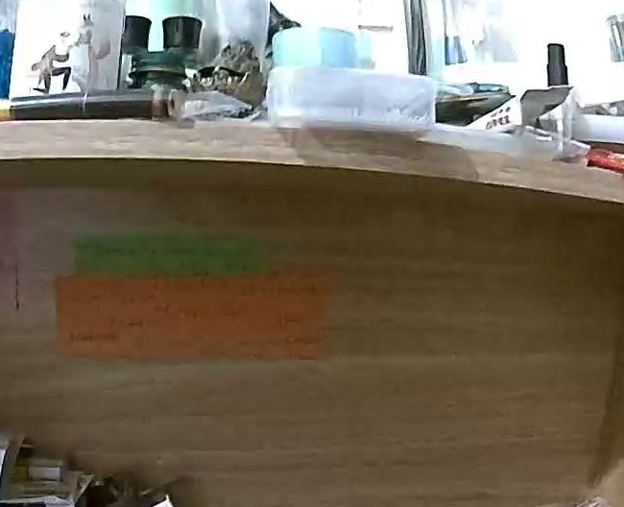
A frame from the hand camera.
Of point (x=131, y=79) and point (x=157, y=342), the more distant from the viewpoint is point (x=157, y=342).
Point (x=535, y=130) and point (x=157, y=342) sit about 30.3 centimeters from each other.
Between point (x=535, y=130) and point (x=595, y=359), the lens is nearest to point (x=535, y=130).
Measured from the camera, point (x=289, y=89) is 21.0 centimeters away.
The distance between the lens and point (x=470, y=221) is 48.8 centimeters.
